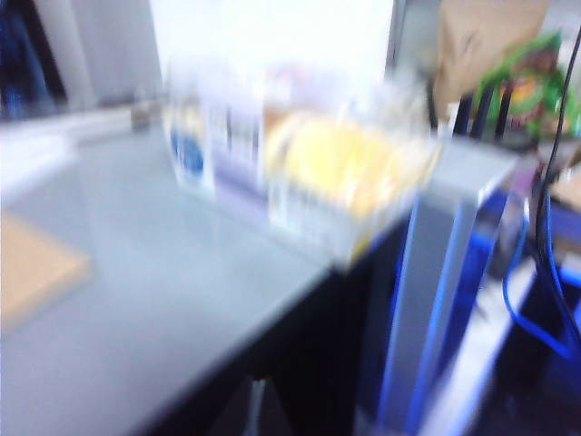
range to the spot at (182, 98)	203 mm.
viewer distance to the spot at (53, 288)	166 mm.
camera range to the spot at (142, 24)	501 mm.
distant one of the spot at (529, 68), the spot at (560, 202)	The spot at (529, 68).
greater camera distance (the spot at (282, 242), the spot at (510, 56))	The spot at (510, 56).
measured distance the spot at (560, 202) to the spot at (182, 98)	616 mm.
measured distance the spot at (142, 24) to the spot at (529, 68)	712 mm.
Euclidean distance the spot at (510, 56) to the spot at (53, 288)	918 mm.
